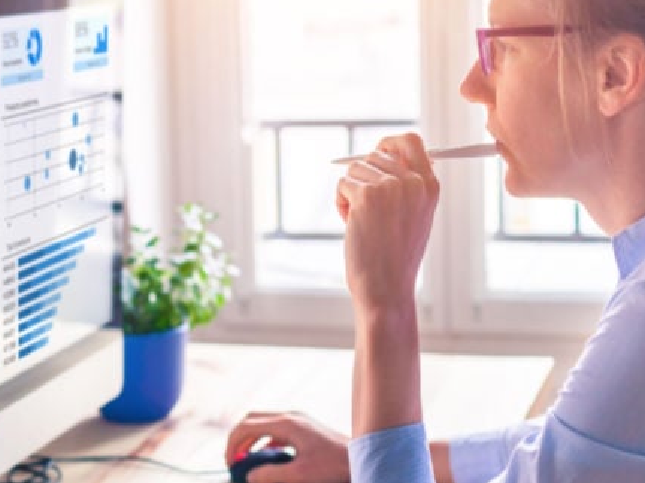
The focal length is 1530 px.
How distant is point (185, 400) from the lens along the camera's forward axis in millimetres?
2100

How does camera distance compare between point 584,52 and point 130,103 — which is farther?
point 130,103

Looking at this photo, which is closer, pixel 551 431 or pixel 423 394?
pixel 551 431

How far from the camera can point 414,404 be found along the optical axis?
1.39m

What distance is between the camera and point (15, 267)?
161 centimetres

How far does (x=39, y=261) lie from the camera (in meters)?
1.68

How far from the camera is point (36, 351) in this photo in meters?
1.70

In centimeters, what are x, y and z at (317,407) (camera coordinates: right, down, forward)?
(-1, 22, 206)

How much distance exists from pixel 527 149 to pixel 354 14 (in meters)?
1.89

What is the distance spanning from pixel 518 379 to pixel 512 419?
191mm

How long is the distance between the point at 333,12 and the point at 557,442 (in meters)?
2.14

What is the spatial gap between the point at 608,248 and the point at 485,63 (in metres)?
1.96

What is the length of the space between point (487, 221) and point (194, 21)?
2.45ft

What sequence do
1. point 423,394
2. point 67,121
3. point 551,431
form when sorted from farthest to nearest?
point 423,394 > point 67,121 > point 551,431

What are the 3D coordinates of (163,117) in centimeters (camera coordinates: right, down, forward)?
(-34, -27, 326)

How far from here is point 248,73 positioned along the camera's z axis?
10.7 feet

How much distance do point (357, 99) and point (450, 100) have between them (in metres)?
0.24

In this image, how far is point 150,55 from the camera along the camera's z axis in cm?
317

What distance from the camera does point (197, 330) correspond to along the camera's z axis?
11.1 feet

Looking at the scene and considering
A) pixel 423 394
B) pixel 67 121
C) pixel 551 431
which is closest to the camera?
pixel 551 431

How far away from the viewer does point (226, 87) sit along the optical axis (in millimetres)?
3257

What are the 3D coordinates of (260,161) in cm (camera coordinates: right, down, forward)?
(-13, -17, 332)

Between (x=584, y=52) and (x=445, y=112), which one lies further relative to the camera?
(x=445, y=112)
